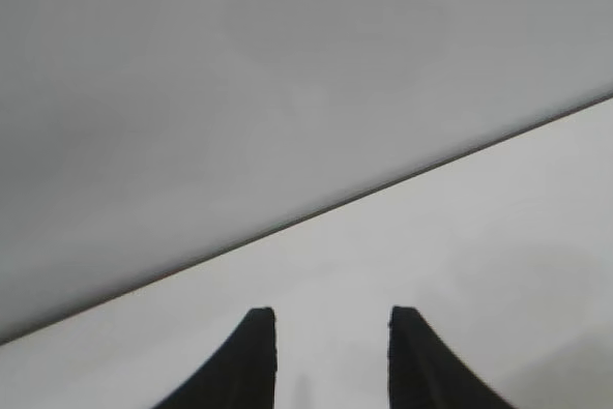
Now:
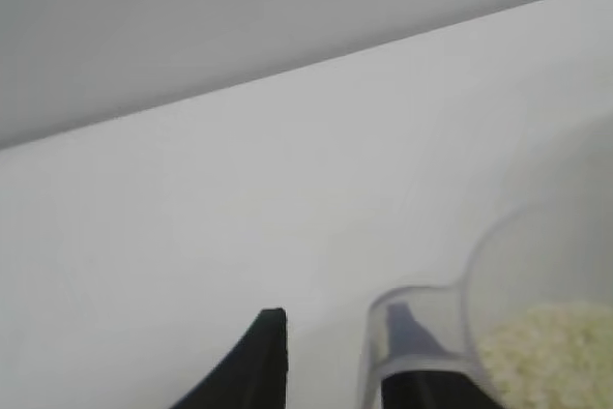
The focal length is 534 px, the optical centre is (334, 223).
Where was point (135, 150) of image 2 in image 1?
[90, 378]
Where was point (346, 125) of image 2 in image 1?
[301, 350]
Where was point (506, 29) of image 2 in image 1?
[459, 193]
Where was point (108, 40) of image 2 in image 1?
[45, 260]
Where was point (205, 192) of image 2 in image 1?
out of view
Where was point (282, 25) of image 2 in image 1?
[234, 205]
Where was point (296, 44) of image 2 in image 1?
[248, 213]
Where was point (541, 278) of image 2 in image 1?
out of view
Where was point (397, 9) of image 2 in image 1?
[353, 168]
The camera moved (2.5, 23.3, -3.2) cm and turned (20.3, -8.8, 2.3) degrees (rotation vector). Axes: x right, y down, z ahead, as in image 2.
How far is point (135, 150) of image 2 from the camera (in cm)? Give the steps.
In image 1: (90, 378)
Lens distortion: small
Without the rotation = (90, 378) rotated by (-20.3, 8.8, -2.3) degrees = (160, 610)
Disparity in y = 610 - 150 = 460 px
Pixels from centre = 610 - 223 = 387 px
Depth = (focal length · move down - pixels from centre · move ahead) / disparity = (534 · 23.3 - 387 · (-3.2)) / 460 = (12442.2 - (-1238.4)) / 460 = 13680.6 / 460 = 29.7 cm
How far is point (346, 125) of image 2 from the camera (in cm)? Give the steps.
In image 1: (301, 350)
Lens distortion: small
Without the rotation = (301, 350) rotated by (-20.3, 8.8, -2.3) degrees = (396, 580)
Disparity in y = 580 - 125 = 455 px
Pixels from centre = 580 - 223 = 357 px
Depth = (focal length · move down - pixels from centre · move ahead) / disparity = (534 · 23.3 - 357 · (-3.2)) / 455 = (12442.2 - (-1142.4)) / 455 = 13584.6 / 455 = 29.9 cm
